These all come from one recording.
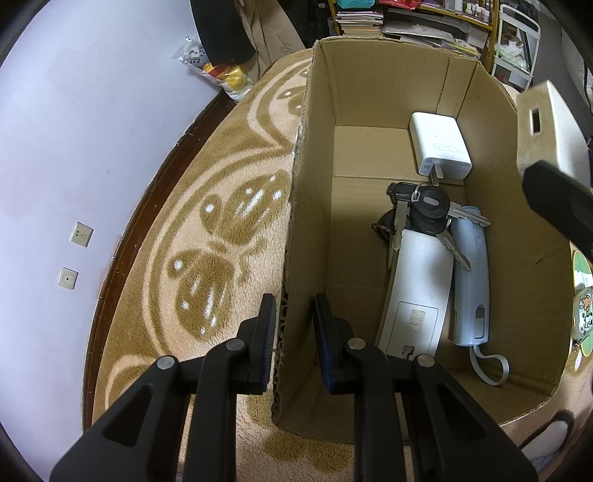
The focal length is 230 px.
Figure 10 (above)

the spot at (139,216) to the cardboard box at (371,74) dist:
1066 mm
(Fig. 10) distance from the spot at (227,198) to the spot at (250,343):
206 mm
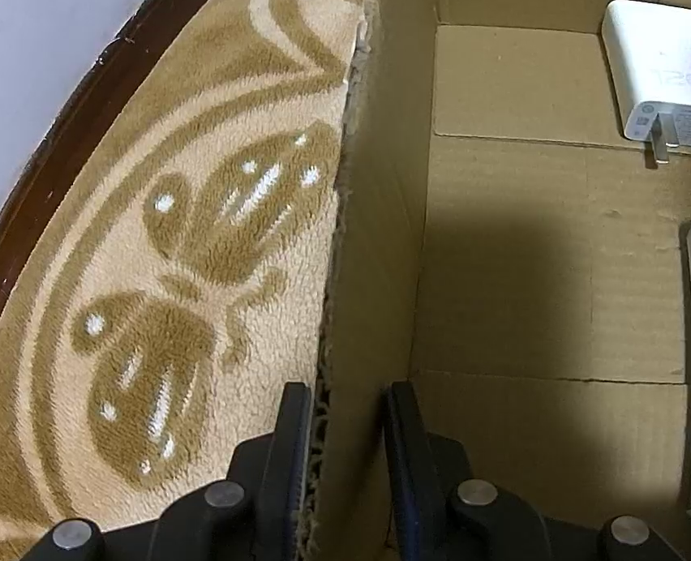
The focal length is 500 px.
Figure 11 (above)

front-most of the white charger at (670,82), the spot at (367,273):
the spot at (367,273)
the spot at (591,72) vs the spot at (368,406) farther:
the spot at (591,72)
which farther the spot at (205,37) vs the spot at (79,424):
the spot at (205,37)
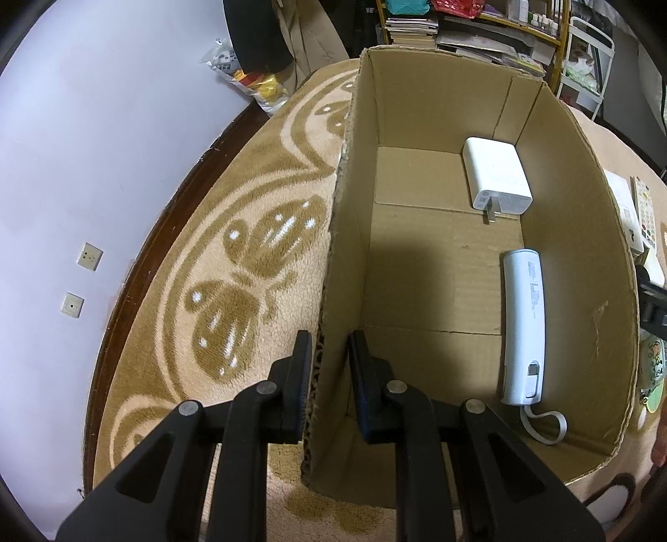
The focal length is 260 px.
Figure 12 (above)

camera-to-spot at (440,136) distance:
195 mm
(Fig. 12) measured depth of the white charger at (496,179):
163 mm
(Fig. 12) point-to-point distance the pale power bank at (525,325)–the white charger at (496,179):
113 mm
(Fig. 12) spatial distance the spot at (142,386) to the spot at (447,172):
401 mm
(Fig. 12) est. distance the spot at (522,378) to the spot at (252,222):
276 mm
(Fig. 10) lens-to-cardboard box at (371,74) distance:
151 mm
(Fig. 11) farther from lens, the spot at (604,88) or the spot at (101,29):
the spot at (101,29)
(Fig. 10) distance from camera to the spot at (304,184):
99 mm
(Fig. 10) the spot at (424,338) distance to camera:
135 mm
